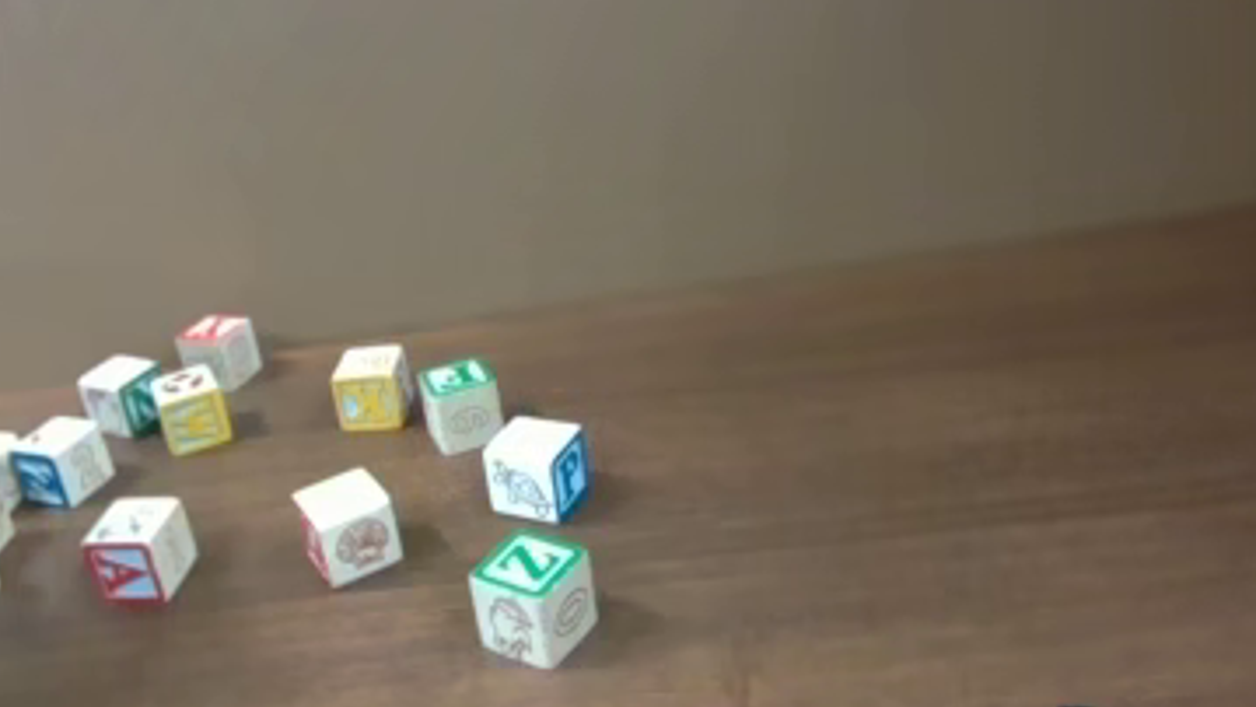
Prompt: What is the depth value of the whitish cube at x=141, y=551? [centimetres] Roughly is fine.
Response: The depth is 43 cm.

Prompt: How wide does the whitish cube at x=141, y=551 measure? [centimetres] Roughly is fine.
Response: That'd be about 4 cm.

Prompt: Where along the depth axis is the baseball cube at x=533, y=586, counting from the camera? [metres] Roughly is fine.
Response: Close to 0.37 m.

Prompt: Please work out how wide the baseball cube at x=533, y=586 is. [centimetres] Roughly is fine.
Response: Somewhere near 4 cm.

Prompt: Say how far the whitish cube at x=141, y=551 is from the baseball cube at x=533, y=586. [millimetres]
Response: Around 159 mm.

